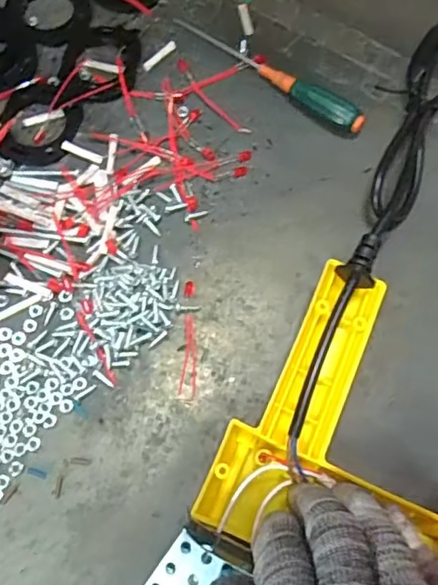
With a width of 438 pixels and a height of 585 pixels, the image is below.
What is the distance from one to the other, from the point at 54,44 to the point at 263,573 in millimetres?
339

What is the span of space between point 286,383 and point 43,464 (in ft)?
0.43

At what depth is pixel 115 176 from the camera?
0.34 metres

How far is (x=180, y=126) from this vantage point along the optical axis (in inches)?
13.87

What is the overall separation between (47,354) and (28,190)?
102 mm

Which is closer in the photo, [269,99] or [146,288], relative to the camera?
[146,288]

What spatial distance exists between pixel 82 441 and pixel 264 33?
0.29 meters

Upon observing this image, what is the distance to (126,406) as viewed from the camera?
29.8cm

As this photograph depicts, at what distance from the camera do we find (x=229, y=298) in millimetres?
323

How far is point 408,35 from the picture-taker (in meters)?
0.40

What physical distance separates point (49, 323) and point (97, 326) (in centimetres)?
2.7

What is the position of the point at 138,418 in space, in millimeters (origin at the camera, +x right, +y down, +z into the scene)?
(-43, 67, 297)

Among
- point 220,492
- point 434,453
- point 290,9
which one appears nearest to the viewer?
point 220,492

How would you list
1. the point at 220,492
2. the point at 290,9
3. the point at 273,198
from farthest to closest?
the point at 290,9, the point at 273,198, the point at 220,492

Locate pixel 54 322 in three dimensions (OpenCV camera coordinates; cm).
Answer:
(-9.2, 1.7, 30.8)

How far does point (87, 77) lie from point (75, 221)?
0.353 feet

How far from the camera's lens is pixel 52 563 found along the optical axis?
271 millimetres

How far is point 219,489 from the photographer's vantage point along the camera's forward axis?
0.27 meters

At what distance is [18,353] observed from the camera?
0.984 ft

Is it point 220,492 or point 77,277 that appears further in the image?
point 77,277

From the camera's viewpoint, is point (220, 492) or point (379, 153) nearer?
point (220, 492)

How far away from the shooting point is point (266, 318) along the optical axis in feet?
1.05

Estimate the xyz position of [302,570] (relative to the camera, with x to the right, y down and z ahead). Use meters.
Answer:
(0.031, 0.105, 0.216)
